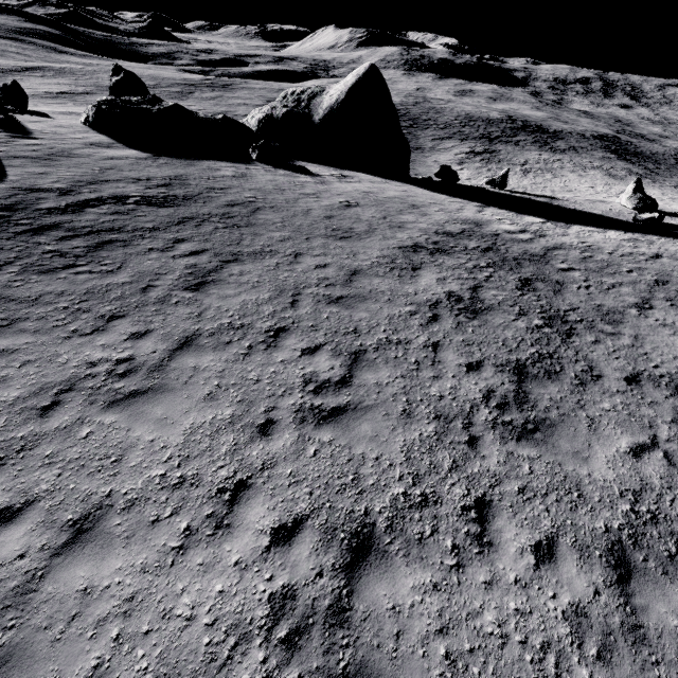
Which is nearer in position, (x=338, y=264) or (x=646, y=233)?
(x=338, y=264)

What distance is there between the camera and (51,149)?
16.4 meters

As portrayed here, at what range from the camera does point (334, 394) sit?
7.40m

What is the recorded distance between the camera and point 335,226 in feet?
45.7

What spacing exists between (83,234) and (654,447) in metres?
16.7

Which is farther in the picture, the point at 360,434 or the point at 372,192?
the point at 372,192

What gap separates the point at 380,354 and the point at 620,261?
12934mm

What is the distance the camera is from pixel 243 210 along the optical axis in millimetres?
14031

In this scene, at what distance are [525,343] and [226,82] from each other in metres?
81.4

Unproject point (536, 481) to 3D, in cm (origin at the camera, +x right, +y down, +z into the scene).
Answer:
(367, 265, 630)

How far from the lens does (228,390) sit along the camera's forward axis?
23.6 feet

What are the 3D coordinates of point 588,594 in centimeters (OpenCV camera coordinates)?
(367, 376, 499)

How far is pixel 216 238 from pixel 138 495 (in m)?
9.01

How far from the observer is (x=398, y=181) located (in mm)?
22172

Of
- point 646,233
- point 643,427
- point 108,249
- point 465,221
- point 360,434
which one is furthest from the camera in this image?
point 646,233

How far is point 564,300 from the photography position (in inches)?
448

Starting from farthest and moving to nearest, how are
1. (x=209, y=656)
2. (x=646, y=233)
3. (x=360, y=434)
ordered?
(x=646, y=233), (x=360, y=434), (x=209, y=656)

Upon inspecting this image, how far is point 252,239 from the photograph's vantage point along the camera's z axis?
12.3 metres

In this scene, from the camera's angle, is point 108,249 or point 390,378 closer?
point 390,378

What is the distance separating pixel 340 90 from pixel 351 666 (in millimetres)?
30098

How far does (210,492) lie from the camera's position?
5.58 meters

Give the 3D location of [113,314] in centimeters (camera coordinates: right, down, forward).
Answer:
(-571, -63, 860)

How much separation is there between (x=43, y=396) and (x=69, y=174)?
12.9 metres
